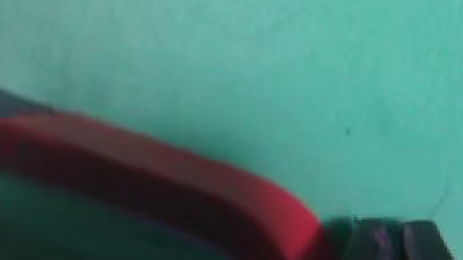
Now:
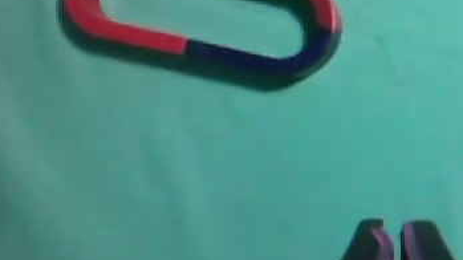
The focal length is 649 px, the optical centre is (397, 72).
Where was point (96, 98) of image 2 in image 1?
out of view
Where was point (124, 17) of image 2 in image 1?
out of view
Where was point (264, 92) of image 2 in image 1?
out of view
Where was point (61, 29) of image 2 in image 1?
out of view
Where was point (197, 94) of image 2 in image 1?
out of view
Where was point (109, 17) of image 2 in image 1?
out of view
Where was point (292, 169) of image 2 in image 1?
out of view
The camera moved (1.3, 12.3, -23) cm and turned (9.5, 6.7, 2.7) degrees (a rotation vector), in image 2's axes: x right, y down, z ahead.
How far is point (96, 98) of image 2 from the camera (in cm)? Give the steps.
In image 1: out of view, so can't triangulate
Estimated depth ≈ 38.8 cm
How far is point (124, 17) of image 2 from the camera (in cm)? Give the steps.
In image 1: out of view, so can't triangulate
Estimated depth ≈ 40.5 cm
